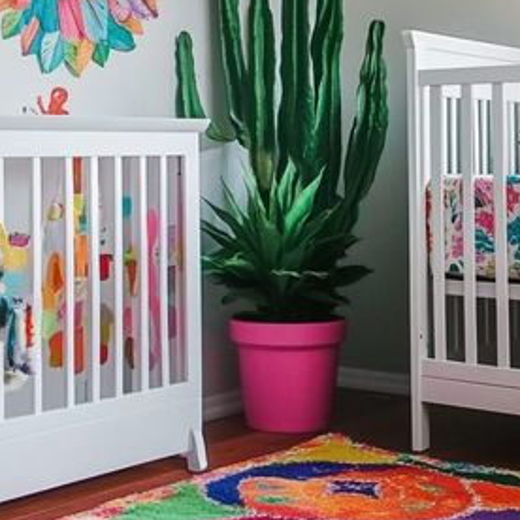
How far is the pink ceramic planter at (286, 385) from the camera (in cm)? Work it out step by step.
Edge pixels: (286, 322), (286, 435)
Physical span ≈ 25.8 cm
Span in pixels = 435 - 322 = 113 px
Focal length ≈ 1240 px
Depth = focal length × physical span / span in pixels = 1240 × 25.8 / 113 = 283.1 cm
